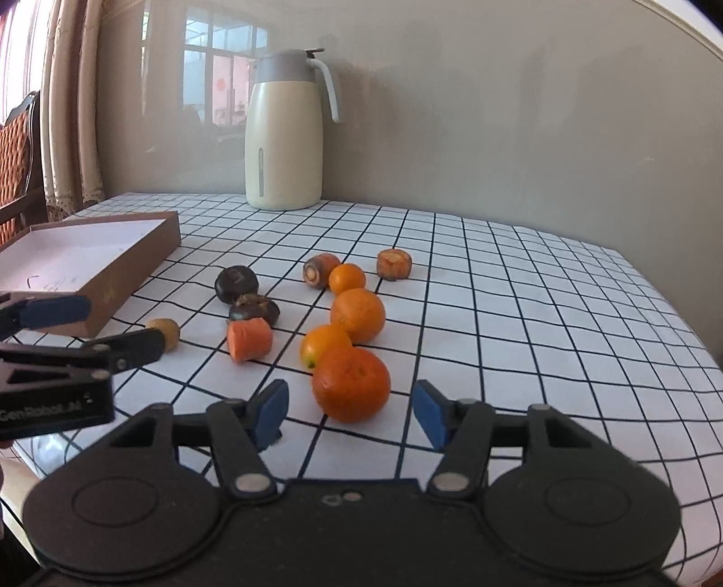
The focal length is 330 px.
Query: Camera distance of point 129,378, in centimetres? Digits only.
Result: 19.8
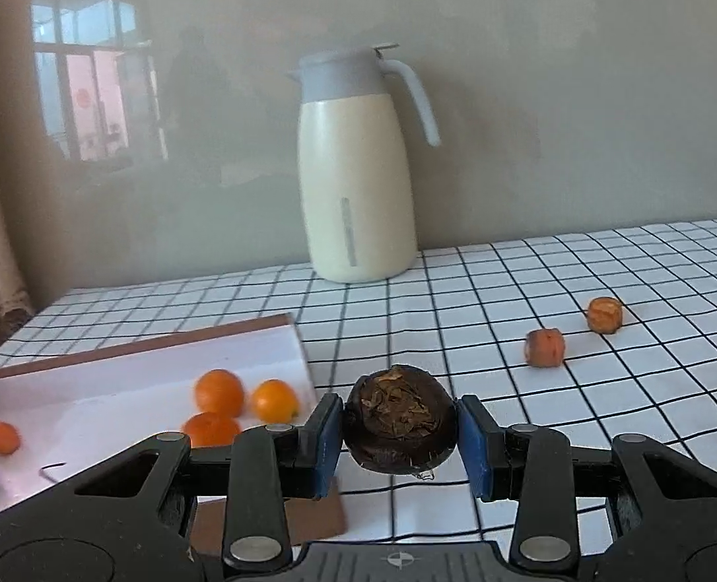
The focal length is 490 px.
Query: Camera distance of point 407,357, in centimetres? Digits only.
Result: 41.6
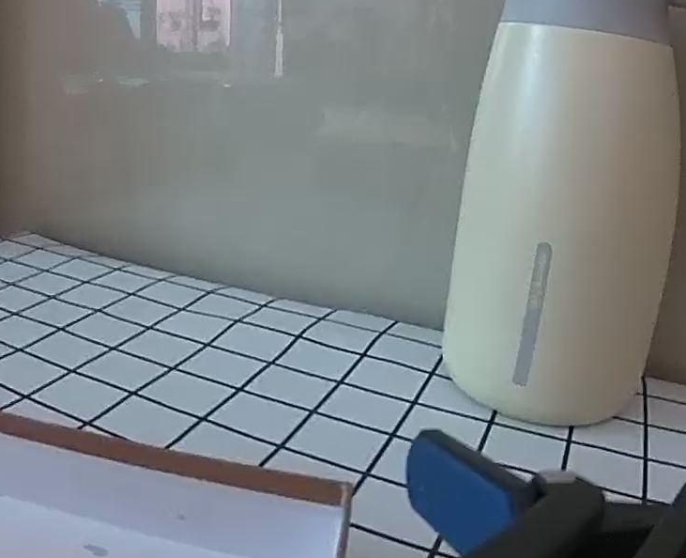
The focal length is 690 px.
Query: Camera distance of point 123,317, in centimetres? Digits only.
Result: 47.5
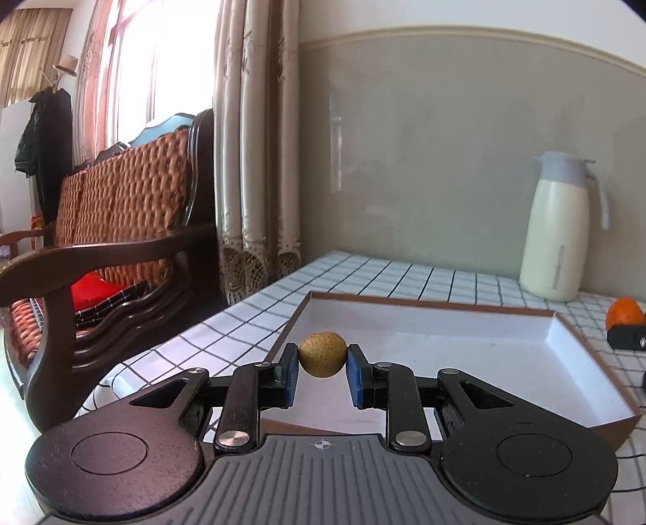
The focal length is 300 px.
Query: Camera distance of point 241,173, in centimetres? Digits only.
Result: 63.1
